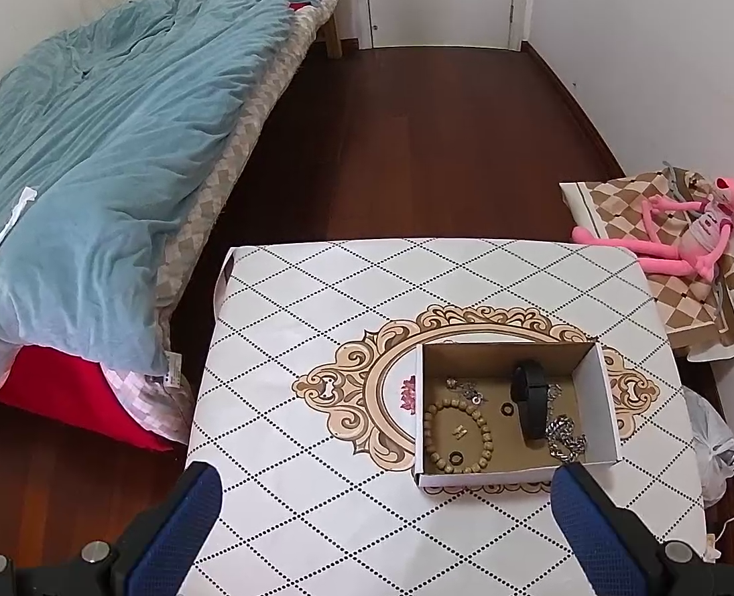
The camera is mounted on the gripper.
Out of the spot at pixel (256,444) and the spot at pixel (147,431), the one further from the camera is the spot at pixel (147,431).
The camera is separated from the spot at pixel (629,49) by 971 millimeters.
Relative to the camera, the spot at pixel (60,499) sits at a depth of 794 millimeters.
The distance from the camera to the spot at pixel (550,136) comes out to 1471 millimeters.
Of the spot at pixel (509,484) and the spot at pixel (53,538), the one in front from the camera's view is the spot at pixel (509,484).
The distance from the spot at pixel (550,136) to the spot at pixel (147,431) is 1669 millimeters.
